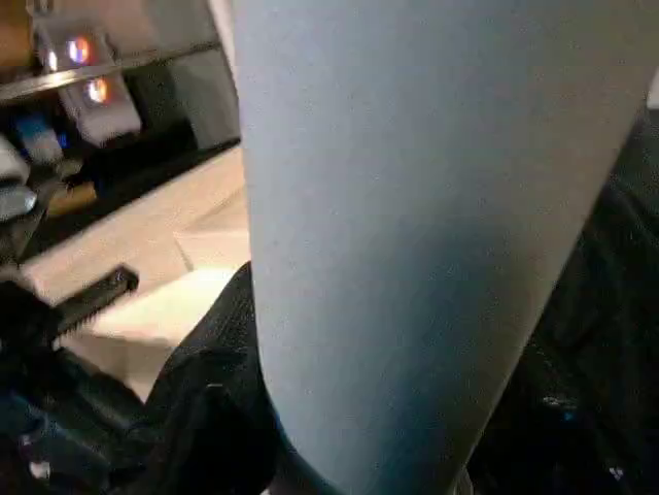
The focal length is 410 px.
Q: From the viewpoint of this shot, is the leg located at (412, 227) under 30 millimeters away? Write 1 for yes and 0 for no.
A: 0
Q: How much is the distance from the surface at (452, 263) to the leg located at (412, 227)?
A: About 7 millimeters.
Q: Any idea how far the surface at (451, 223) is from the surface at (442, 139)?
A: About 10 millimeters.
Q: Tell me the distance between the camera and the surface at (451, 223).
A: About 47 millimeters.
Q: I'm wondering how far the surface at (387, 464) is from the surface at (315, 146).
A: About 53 millimeters.
Q: depth from camera for the surface at (387, 464)
A: About 67 millimeters.
